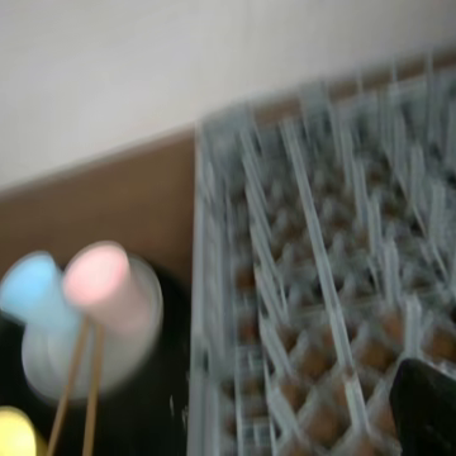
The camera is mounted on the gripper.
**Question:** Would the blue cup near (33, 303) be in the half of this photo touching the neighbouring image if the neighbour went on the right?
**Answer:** no

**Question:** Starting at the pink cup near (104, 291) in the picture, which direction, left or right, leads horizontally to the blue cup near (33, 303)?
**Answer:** left

